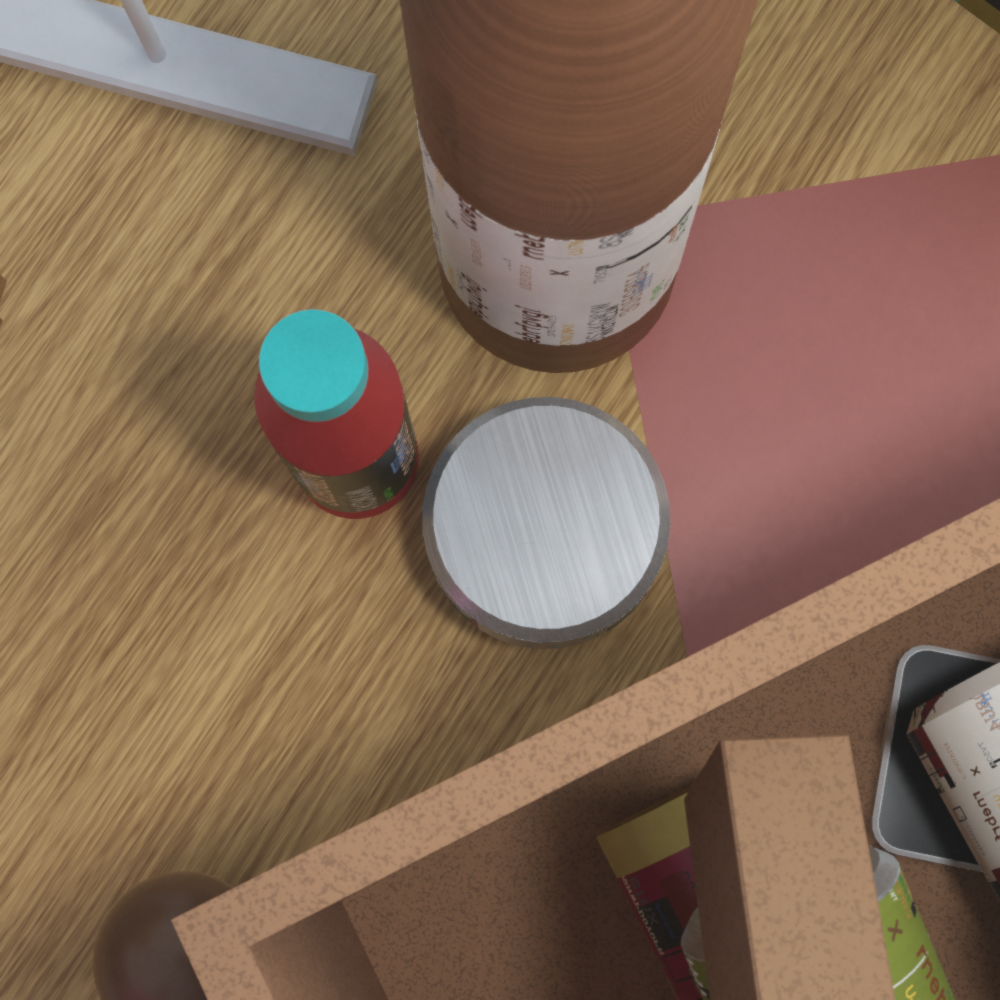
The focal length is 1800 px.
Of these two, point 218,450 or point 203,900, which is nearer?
point 203,900

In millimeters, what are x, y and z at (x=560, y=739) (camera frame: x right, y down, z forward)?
(14, 55, 417)

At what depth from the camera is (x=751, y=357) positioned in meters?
0.658

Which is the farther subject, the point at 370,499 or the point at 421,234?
the point at 421,234

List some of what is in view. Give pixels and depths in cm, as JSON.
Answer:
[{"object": "bottle", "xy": [336, 414], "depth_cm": 52.1}]

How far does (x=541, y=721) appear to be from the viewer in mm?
637

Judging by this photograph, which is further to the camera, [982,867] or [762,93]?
[762,93]

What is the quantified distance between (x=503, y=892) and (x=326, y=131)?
281mm

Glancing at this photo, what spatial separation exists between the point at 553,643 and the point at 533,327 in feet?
0.354

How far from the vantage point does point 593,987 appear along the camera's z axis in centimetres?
61.8

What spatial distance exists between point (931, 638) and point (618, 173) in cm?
25.5

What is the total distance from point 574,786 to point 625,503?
101 millimetres

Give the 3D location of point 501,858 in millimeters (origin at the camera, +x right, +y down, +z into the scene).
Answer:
(1, 124, 626)

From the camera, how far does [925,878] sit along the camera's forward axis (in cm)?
62.3

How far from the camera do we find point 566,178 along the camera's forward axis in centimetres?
45.6

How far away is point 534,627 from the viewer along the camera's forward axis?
1.991 ft

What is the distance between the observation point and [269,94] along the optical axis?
2.182 ft

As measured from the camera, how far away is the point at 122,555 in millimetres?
649
